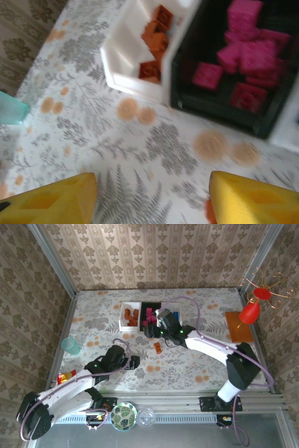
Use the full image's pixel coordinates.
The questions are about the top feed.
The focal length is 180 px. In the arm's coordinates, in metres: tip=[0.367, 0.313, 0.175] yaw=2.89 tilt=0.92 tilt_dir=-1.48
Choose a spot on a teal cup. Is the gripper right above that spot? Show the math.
Teal cup: at (9, 108)
Spot straight below the gripper: (205, 185)
Gap right in the image ~ -0.382 m
Gap up in the image ~ 0.163 m
Image right, in the arm's axes = (cos(yaw), sin(yaw)) = (cos(2.89), sin(2.89)) = (-0.969, 0.249)
Image up, in the arm's axes = (-sin(yaw), cos(yaw)) = (-0.249, -0.969)
Move = gap right * image right + gap up * image up = -0.382 * (-0.969, 0.249) + 0.163 * (-0.249, -0.969) = (0.330, -0.253) m
New position = tip + move = (0.367, 0.313) + (0.330, -0.253) = (0.697, 0.060) m
Length of the move = sqrt(0.330**2 + (-0.253)**2) = 0.416 m
Lined up (within 0.02 m)? 0.416 >= 0.02, so no
